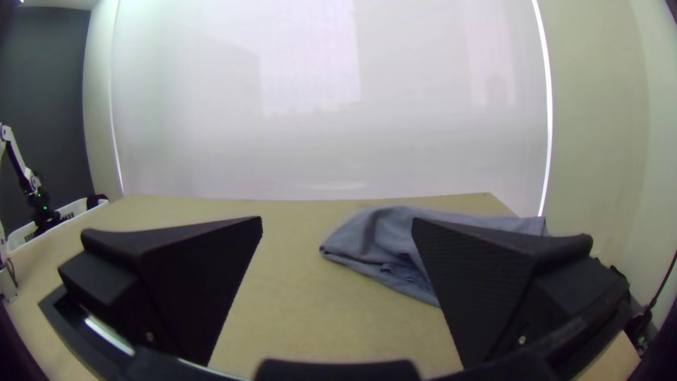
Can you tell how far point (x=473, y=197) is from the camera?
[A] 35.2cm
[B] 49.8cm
[B] 49.8cm
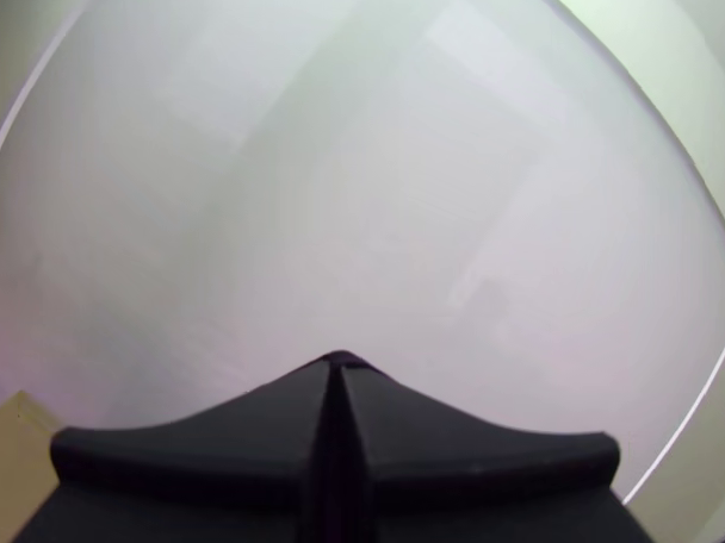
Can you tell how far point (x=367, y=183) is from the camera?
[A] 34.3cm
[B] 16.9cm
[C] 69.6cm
[C] 69.6cm
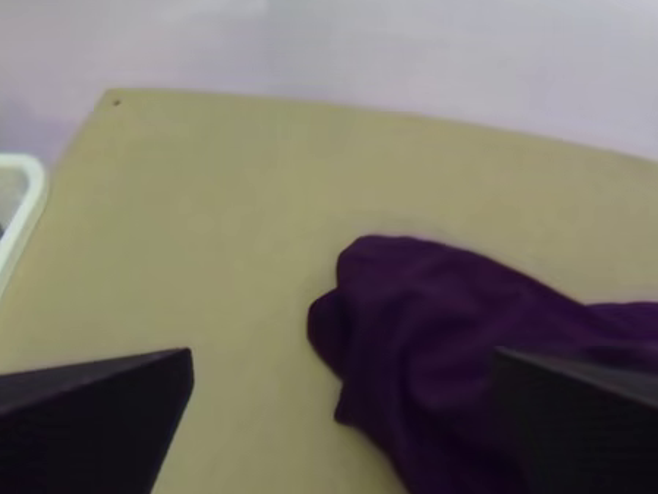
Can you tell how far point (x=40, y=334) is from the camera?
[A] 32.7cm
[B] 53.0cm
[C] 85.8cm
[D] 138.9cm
[A] 32.7cm
